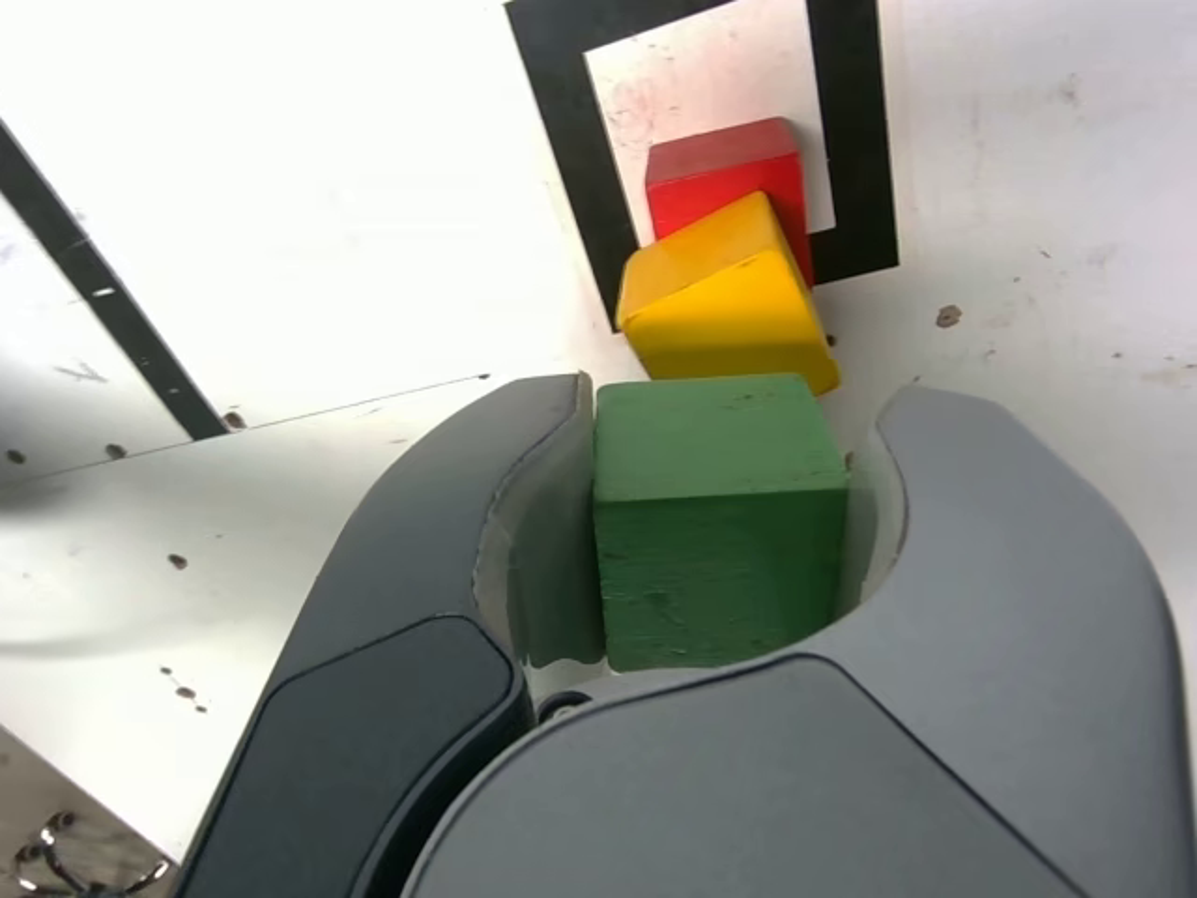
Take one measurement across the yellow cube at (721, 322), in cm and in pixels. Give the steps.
Physical span ≈ 4.1 cm
Endpoints: (641, 360), (807, 283)
Span in the image = √((807 − 641)² + (360 − 283)²) = 183 px
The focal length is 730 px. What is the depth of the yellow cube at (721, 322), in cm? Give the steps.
Depth = focal length × physical span ÷ span in the image = 730 × 4.1 ÷ 183 = 16.4 cm
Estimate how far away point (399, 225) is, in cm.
24.4
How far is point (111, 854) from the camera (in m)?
2.27
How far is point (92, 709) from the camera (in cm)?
45.0
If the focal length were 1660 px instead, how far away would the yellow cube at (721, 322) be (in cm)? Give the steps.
Depth = focal length × physical span ÷ span in the image = 1660 × 4.1 ÷ 183 = 37.2 cm
